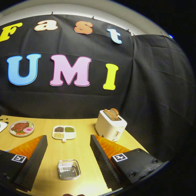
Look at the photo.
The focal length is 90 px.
depth of the white toaster at [110, 125]:
446 millimetres.
depth of pixel [96, 133]:
582 millimetres.
depth of the wooden table at [81, 152]:
381 millimetres.
depth of pixel [112, 46]:
805 millimetres.
depth of pixel [10, 108]:
509 millimetres.
depth of pixel [61, 133]:
505 millimetres.
pixel [19, 78] depth estimate:
490 millimetres.
pixel [8, 71] distance from lens:
420 millimetres.
